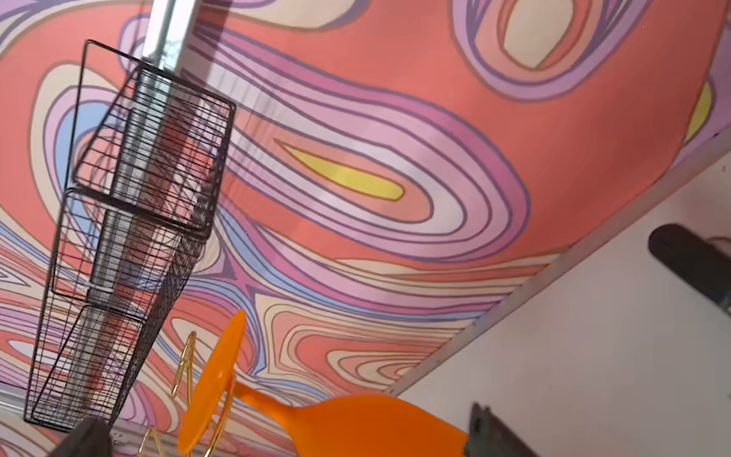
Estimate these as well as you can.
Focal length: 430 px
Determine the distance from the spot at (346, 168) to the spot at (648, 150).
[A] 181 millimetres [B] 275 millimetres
B
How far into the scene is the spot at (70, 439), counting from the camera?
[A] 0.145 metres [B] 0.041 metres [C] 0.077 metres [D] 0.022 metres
C
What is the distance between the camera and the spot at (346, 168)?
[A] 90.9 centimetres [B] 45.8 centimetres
B
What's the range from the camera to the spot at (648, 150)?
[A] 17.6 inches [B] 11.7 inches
A
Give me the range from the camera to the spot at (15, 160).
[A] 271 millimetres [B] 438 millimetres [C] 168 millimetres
B
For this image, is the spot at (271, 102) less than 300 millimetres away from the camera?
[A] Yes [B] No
B
